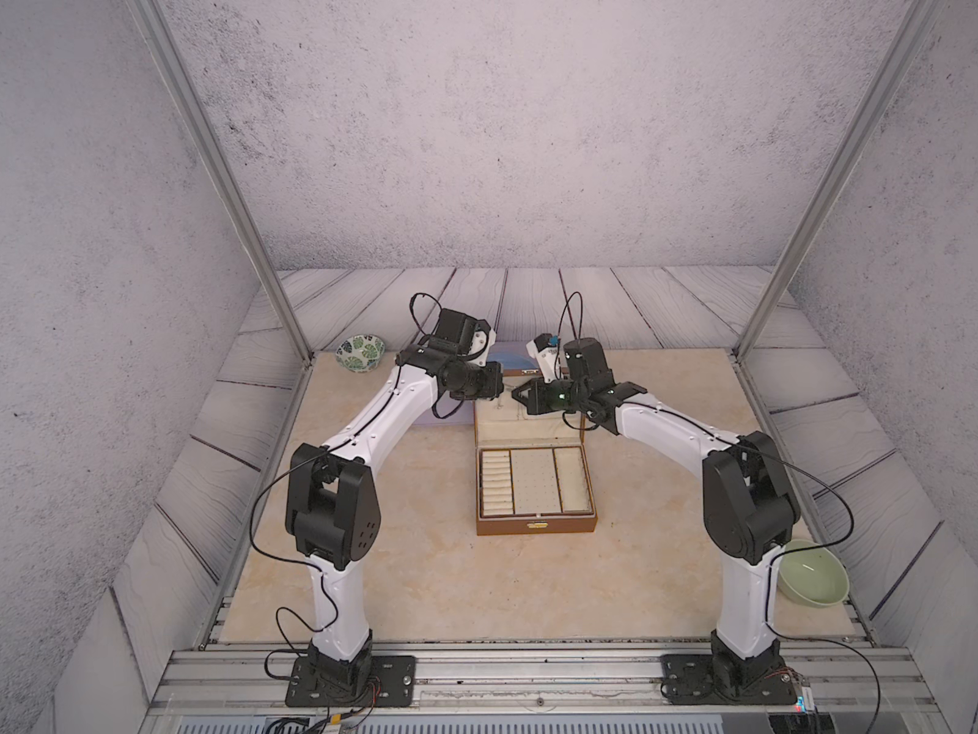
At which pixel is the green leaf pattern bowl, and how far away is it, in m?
(359, 352), 1.218 m
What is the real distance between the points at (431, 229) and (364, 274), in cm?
20.9
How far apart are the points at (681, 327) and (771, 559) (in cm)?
77.1
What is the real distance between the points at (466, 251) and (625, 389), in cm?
52.1
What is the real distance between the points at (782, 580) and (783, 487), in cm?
36.3
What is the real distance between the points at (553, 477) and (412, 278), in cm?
56.6
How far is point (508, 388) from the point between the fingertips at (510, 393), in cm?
1.2
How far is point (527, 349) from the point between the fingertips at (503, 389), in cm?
9.5
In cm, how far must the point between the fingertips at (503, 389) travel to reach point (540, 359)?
9.9
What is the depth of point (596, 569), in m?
0.87
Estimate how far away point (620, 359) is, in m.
1.23
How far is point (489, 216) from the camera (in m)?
0.99
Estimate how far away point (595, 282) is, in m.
1.11
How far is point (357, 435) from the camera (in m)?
0.54
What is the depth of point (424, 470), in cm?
101.3
